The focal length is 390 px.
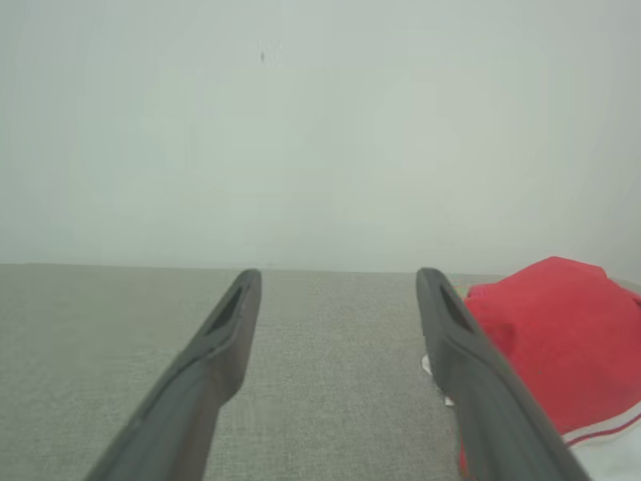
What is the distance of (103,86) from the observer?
524 millimetres

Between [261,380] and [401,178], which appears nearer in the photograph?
[261,380]

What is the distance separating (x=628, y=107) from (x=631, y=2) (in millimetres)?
167

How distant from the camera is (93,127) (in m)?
0.54

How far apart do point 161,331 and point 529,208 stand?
661 mm

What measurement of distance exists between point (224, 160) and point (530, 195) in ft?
1.76

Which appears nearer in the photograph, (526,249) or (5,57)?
(5,57)

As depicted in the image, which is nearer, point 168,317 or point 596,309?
point 596,309

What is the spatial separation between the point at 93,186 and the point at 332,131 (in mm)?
353

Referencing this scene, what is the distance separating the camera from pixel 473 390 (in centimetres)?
7.1

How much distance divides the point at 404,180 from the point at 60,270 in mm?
494

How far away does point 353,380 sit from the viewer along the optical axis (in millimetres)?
292

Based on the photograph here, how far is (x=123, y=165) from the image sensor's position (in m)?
0.56

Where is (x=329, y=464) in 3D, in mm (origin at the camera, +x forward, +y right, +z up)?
(225, 5, -136)

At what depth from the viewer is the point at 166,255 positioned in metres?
0.62

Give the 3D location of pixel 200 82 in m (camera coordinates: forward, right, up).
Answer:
(0.544, -0.162, 0.214)

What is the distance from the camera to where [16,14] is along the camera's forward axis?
18.89 inches

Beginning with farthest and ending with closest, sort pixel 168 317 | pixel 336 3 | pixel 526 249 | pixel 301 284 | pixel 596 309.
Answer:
pixel 526 249, pixel 336 3, pixel 301 284, pixel 168 317, pixel 596 309

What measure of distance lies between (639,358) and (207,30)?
22.62 inches

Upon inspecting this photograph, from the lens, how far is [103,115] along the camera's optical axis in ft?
1.76

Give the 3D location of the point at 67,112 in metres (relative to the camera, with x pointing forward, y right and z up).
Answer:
(0.526, -0.334, 0.169)

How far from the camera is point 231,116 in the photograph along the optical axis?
565 mm

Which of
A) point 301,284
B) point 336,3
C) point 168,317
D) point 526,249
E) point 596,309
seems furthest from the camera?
point 526,249
